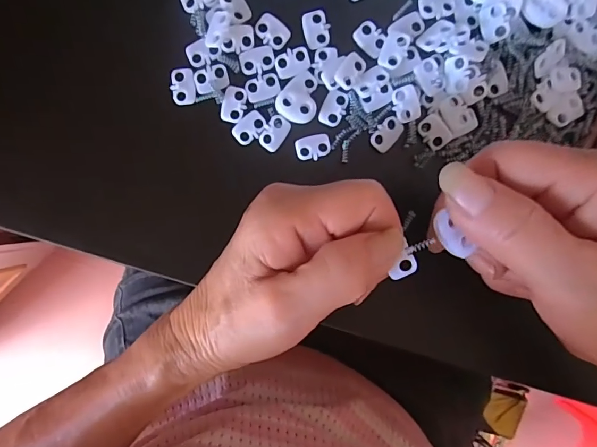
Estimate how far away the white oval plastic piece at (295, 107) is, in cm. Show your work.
Edge pixels: (279, 93), (313, 118)
Real size ≈ 2.3 cm
Apparent size = √((313 − 279)² + (118 − 93)²) = 42 px
Focal length ≈ 420 px
Depth = focal length × real size / apparent size = 420 × 2.3 / 42 = 23.0 cm
